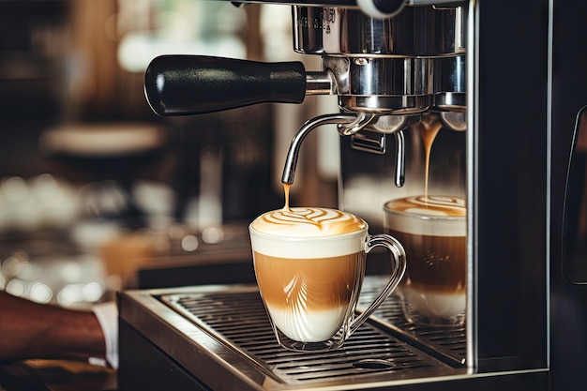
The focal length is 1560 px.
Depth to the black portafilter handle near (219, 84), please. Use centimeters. I'd say 106.3 centimeters.
